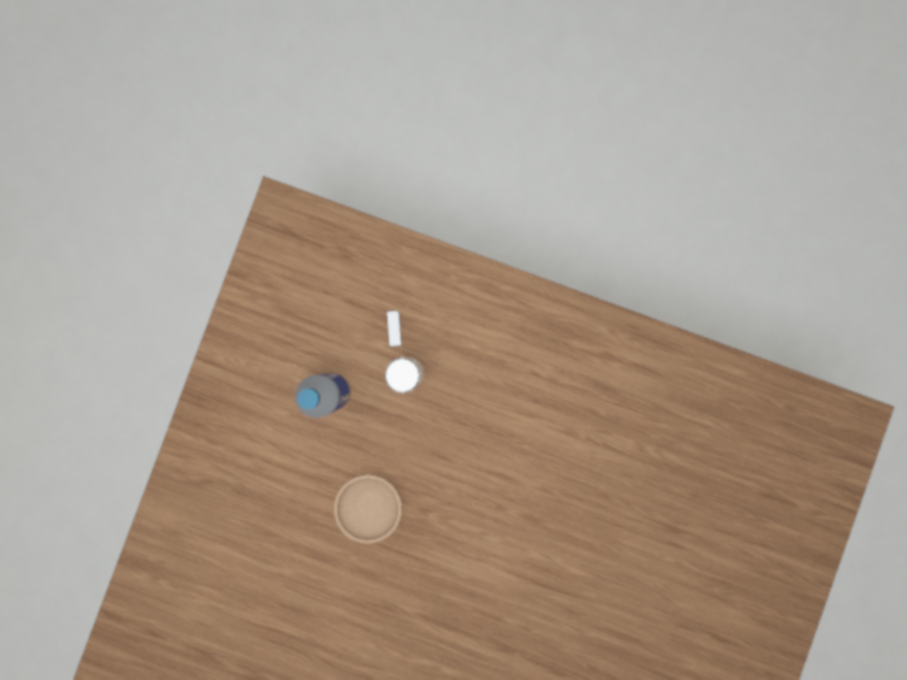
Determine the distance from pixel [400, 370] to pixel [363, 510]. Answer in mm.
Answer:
289 mm
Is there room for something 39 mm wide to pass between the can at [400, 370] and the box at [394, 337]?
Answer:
No
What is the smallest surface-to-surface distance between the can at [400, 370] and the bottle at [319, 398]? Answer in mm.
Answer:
79 mm
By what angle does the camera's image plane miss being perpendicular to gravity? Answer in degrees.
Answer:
1 deg
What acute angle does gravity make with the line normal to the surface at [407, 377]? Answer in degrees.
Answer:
1 deg
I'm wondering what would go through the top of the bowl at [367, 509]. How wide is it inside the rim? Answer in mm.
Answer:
104 mm
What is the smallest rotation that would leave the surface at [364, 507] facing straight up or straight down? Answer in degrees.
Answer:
2 deg
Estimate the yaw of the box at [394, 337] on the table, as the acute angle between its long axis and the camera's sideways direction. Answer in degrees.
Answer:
85 deg
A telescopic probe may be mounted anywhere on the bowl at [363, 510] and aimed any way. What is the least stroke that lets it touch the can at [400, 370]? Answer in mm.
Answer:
155 mm
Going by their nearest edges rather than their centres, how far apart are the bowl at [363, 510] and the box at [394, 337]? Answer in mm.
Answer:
222 mm
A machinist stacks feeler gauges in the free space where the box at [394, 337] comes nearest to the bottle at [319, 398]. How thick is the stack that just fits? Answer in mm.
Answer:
99 mm
